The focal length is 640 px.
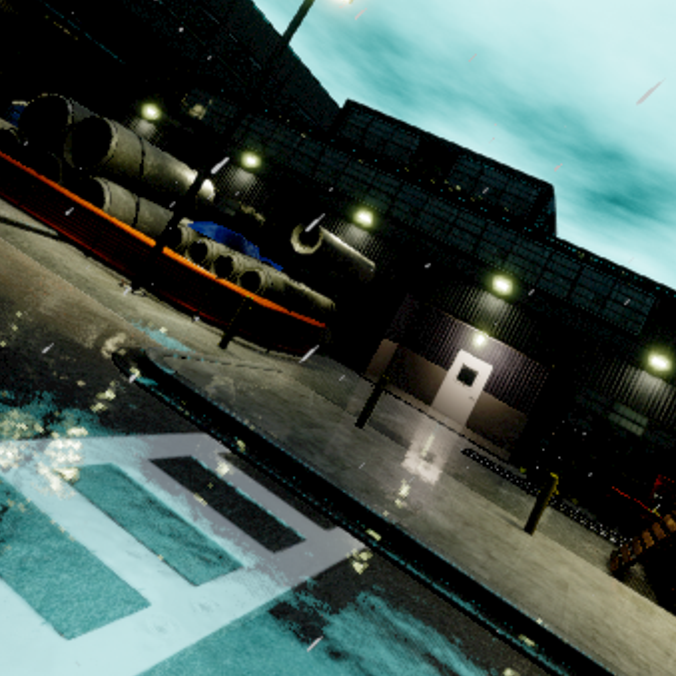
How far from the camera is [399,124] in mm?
28241

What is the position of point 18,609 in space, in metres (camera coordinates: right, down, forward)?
(-1.99, 1.67, 4.87)

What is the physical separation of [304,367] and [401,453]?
5.99m

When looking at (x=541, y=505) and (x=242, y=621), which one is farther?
(x=541, y=505)

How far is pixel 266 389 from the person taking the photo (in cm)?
1327

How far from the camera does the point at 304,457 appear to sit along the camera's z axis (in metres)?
10.1

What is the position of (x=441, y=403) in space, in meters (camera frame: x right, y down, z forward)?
(4.12, 2.41, 25.13)

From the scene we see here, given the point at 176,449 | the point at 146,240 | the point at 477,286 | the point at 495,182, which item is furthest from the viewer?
the point at 495,182

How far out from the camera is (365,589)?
764 centimetres

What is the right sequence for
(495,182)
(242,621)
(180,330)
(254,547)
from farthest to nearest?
(495,182), (180,330), (254,547), (242,621)

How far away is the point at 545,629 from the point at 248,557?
3929 mm

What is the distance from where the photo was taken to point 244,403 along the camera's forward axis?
1143cm

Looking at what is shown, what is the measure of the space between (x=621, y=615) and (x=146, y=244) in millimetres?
13837

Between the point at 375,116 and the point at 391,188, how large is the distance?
19.1 feet

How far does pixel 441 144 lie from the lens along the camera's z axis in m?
27.4

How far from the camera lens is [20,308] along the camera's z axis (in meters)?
11.3

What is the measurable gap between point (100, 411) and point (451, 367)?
17.9 meters

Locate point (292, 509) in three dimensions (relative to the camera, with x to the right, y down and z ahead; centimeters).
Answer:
(-50, 209, 881)

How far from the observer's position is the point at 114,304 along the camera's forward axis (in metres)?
14.8

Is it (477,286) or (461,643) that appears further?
(477,286)

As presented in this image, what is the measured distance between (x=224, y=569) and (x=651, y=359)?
18.1 m

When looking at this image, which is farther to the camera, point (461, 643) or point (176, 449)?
point (176, 449)

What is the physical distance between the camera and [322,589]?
281 inches
